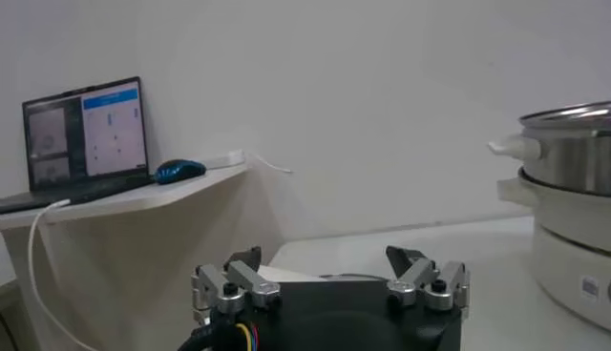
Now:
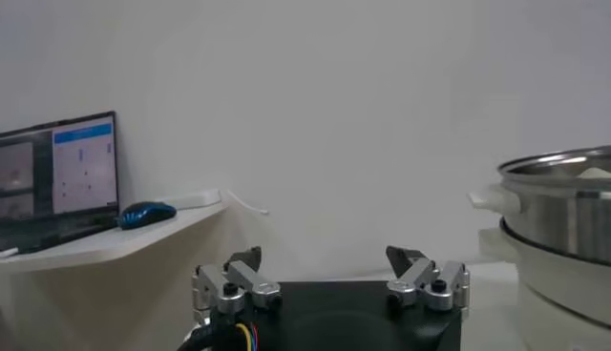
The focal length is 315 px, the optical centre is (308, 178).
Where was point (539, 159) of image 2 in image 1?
[562, 112]
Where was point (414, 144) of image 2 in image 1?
[434, 103]
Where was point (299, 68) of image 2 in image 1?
[319, 28]
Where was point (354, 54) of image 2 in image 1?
[375, 13]
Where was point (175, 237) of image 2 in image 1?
[201, 197]
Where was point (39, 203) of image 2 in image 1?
[74, 166]
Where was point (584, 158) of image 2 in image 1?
[606, 111]
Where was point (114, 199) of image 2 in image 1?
[143, 162]
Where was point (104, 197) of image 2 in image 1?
[133, 160]
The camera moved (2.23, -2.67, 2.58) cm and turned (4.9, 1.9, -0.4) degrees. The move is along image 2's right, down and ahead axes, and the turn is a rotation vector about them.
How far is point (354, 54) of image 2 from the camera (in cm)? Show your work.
Match in image 1: (375, 13)
Lens distortion: small
Without the rotation = (375, 13) rotated by (-4.9, -1.9, 0.4) degrees = (363, 47)
Shift in x = 363 - 354 = 9 px, too small to triangulate
Estimated depth ≈ 64.3 cm
